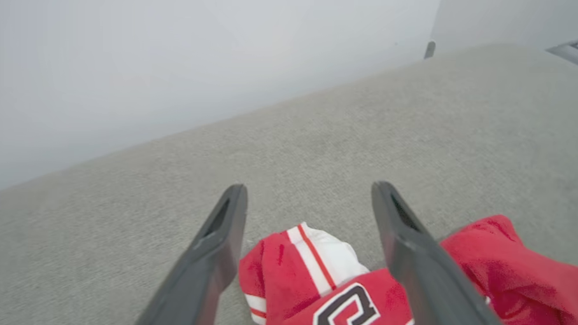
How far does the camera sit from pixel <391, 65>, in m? 0.694 m
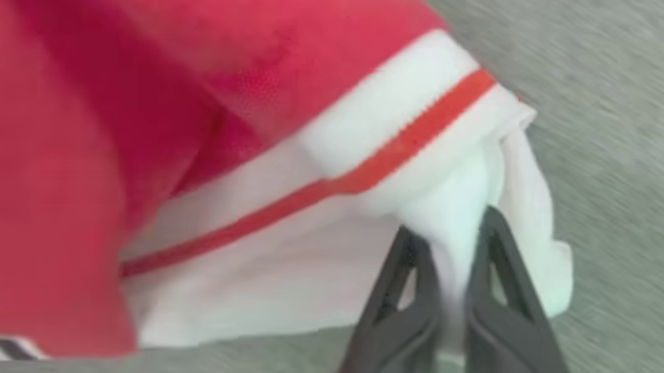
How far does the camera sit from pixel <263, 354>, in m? 0.157 m
